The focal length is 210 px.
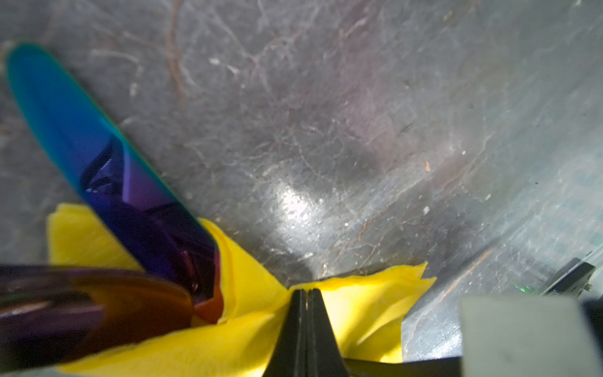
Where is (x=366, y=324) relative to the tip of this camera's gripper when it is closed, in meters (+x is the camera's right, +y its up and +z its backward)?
(0.036, -0.026, -0.028)

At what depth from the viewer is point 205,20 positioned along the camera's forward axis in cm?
5.0

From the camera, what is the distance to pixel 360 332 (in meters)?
0.123

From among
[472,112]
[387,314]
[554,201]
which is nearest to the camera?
[472,112]

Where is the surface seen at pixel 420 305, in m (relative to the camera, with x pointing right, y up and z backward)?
(0.080, -0.081, -0.148)

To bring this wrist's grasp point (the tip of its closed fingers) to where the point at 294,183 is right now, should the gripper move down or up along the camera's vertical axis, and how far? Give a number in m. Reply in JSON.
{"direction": "up", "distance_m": 0.050}

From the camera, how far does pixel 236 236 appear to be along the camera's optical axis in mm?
74

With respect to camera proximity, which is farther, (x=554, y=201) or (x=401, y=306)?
(x=554, y=201)

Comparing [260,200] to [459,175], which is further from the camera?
[459,175]

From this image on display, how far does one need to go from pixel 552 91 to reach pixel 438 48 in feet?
0.309

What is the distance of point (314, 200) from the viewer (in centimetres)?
8.1

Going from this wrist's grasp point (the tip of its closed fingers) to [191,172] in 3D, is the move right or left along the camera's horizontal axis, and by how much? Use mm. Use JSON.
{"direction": "left", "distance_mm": 32}

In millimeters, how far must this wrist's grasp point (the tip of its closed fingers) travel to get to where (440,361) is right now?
70

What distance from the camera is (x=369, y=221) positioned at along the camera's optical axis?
97 mm

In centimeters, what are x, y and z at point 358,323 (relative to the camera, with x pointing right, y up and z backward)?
(3.0, -7.4, -11.8)

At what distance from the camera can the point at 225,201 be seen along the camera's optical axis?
6.8 cm

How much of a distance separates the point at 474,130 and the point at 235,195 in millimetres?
113

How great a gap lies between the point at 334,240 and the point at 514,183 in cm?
13.2

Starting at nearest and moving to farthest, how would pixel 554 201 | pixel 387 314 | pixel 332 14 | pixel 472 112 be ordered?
pixel 332 14, pixel 472 112, pixel 387 314, pixel 554 201

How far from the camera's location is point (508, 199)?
14.1 cm

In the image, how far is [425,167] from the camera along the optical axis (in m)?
0.098

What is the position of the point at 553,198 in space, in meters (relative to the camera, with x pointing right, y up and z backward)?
(0.199, -0.013, -0.169)

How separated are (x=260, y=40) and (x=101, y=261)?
70 millimetres

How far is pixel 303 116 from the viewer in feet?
0.222

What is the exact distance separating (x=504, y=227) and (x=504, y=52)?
0.120 m

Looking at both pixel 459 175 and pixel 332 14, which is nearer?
pixel 332 14

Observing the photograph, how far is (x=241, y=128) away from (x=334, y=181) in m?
0.039
